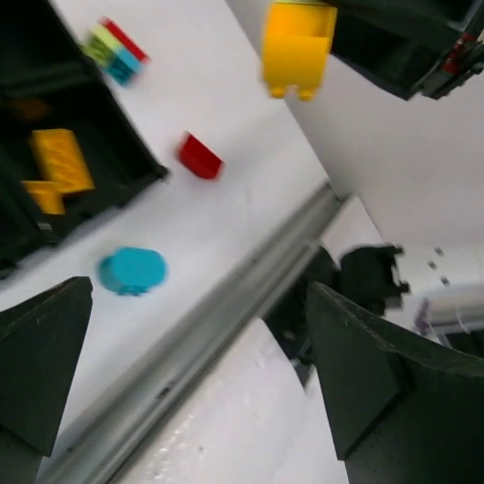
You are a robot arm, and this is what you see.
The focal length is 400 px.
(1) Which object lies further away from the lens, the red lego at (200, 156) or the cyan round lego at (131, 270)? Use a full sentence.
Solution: Of the red lego at (200, 156) and the cyan round lego at (131, 270), the more remote from the camera is the red lego.
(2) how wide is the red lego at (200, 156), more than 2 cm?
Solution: yes
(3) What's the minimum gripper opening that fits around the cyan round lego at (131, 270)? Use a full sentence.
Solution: Edge to edge, the cyan round lego at (131, 270) spans 4.9 cm.
